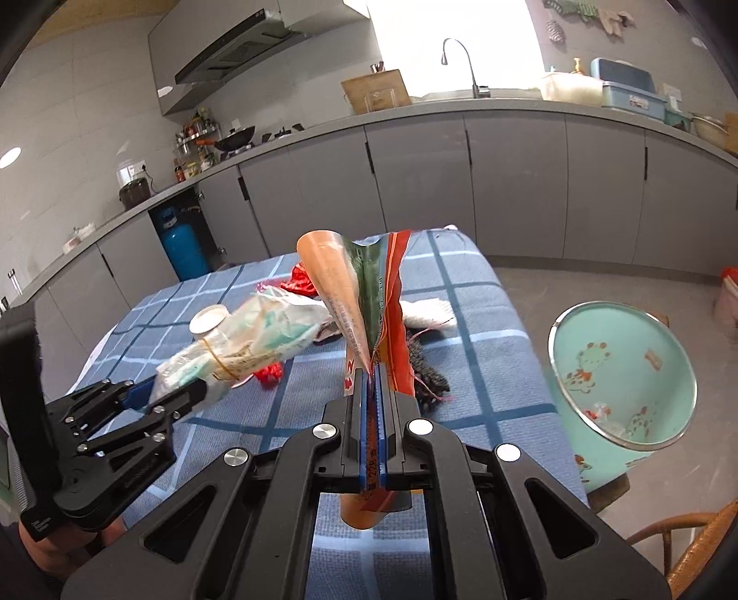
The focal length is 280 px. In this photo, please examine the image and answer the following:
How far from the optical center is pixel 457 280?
396mm

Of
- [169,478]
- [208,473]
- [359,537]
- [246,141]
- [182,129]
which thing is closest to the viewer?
[208,473]

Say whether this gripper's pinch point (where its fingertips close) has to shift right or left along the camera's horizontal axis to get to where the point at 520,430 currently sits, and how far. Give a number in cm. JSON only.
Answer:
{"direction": "right", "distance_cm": 12.9}

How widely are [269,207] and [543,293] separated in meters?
1.490

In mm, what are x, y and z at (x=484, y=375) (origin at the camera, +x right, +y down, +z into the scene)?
(117, 71, 257)

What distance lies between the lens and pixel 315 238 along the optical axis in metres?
0.144

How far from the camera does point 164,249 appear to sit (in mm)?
1564

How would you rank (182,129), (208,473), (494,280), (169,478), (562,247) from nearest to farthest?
(208,473) → (169,478) → (494,280) → (562,247) → (182,129)

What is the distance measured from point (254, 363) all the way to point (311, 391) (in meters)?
0.108

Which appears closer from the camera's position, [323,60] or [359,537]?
[359,537]

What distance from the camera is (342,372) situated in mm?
306

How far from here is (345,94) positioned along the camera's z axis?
4.771ft

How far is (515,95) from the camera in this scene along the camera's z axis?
110.4 centimetres

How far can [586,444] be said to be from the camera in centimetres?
18.4

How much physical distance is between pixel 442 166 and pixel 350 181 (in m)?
0.435

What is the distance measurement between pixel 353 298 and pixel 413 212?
47.73 inches

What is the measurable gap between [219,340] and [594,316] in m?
0.432

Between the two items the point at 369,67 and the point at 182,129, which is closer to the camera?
the point at 369,67

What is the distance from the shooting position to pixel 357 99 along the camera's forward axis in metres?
1.348

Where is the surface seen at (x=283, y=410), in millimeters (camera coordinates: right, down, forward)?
(-86, 113, 277)

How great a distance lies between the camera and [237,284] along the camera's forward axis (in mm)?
555

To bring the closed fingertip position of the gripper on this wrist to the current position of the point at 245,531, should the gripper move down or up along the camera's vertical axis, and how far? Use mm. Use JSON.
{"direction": "down", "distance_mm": 22}

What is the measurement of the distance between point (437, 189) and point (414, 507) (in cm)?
119.2

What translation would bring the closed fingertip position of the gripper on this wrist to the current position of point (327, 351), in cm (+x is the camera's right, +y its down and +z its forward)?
(-4.6, 2.2, 21.0)

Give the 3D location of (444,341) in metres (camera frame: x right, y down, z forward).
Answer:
(0.089, 0.043, 0.308)

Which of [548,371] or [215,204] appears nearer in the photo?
[548,371]

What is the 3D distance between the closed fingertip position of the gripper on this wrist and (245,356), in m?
0.111
